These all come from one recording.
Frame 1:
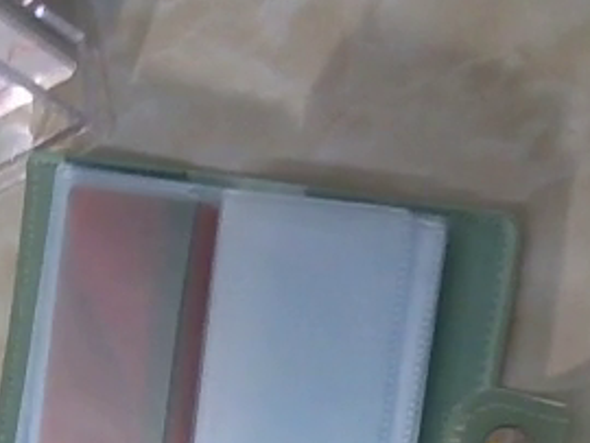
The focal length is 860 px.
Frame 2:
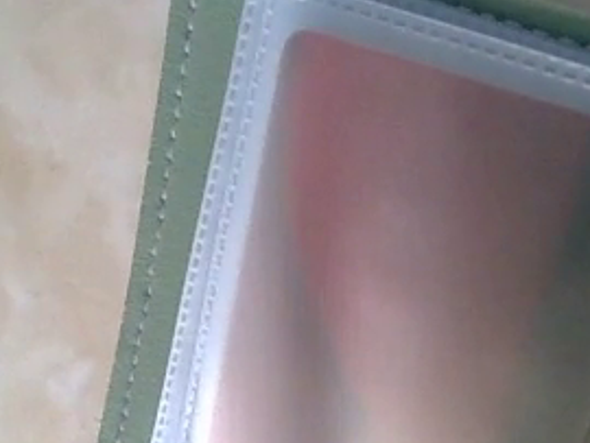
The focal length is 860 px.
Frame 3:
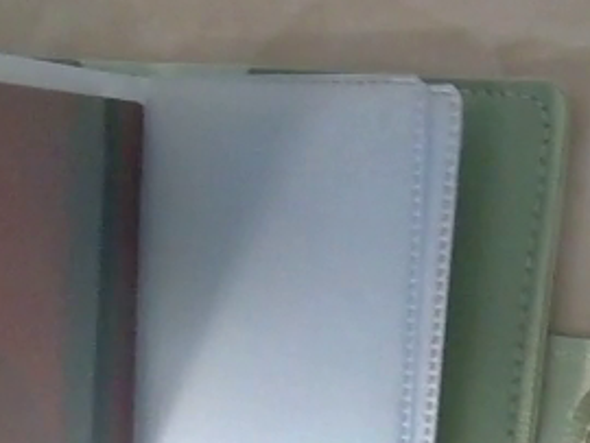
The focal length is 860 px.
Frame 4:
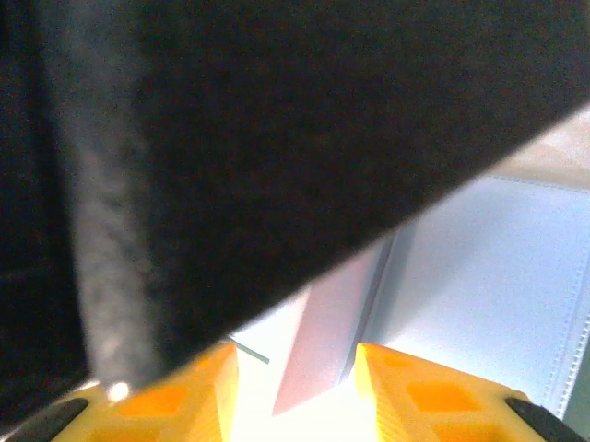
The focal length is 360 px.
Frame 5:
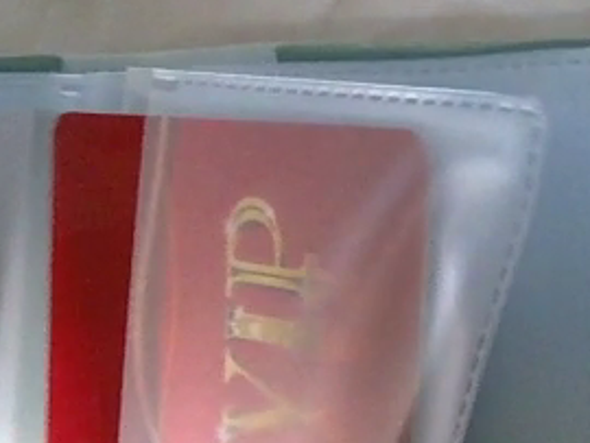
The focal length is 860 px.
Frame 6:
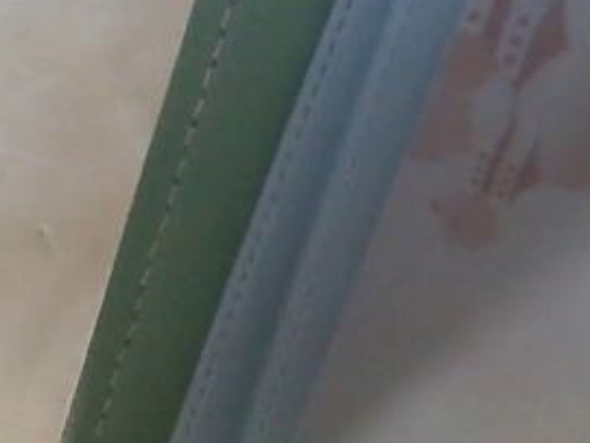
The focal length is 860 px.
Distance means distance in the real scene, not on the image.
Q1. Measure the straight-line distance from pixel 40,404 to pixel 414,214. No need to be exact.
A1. Somewhere around 2 in.

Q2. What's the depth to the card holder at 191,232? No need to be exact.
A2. It's about 3 in away.

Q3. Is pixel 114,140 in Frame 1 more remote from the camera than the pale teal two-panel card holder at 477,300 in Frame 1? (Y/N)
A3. Y.

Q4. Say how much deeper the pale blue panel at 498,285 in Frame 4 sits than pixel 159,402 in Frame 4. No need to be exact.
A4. 2 in behind.

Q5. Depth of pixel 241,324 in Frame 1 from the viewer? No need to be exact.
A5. Depth: 9 in.

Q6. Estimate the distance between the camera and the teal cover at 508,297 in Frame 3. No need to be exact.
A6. Maybe 5 in.

